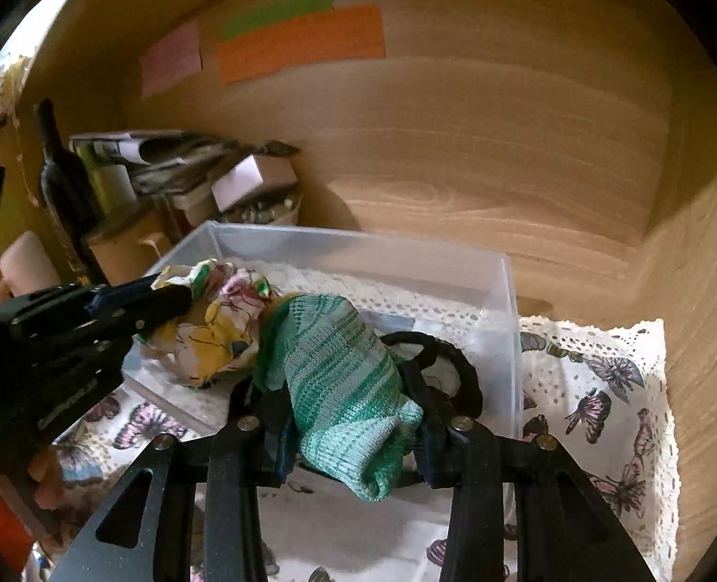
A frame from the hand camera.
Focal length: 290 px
Q1. The point at (x=291, y=216) or the point at (x=508, y=319), farther from camera?
A1. the point at (x=291, y=216)

Q2. Report the depth value at the point at (x=330, y=92). (in cm)
A2. roughly 24.7 centimetres

Q3. What depth does the camera see the point at (x=344, y=130) at, in cm?
A3. roughly 27.3 centimetres

Q4. What's the spatial distance between the point at (x=455, y=462) and the point at (x=344, y=130), in cm?
A4. roughly 30.4 centimetres

Q5. Report the depth value at the point at (x=455, y=462). (in cm)
A5. roughly 6.5 centimetres

